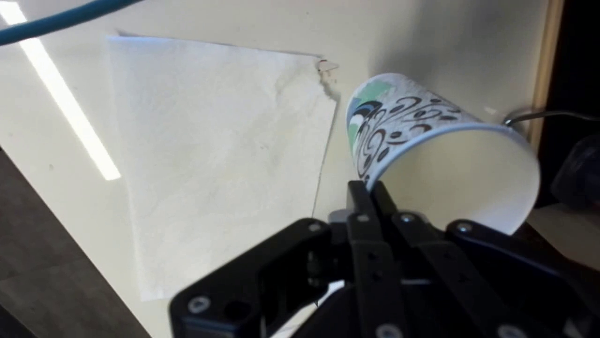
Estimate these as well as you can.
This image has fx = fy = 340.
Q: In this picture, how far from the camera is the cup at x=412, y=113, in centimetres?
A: 17.0
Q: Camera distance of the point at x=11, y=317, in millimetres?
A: 1530
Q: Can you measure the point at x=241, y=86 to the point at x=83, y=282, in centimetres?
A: 158.4
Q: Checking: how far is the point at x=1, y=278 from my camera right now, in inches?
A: 55.7
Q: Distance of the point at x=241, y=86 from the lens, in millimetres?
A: 284
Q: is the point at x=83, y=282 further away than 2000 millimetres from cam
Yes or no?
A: no
